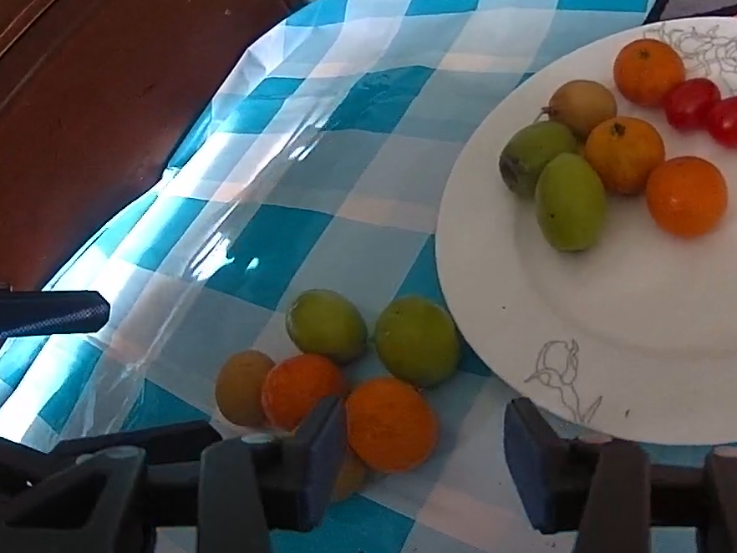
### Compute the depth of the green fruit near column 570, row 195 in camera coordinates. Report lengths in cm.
From the lens, the green fruit near column 570, row 195 is about 21.3 centimeters away.

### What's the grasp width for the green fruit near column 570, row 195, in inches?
A grasp on the green fruit near column 570, row 195 requires a jaw opening of about 1.0 inches.

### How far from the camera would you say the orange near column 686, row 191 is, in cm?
The orange near column 686, row 191 sits 19.5 centimeters from the camera.

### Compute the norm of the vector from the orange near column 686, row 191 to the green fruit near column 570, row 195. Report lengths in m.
The segment joining the orange near column 686, row 191 and the green fruit near column 570, row 195 has a length of 0.041 meters.

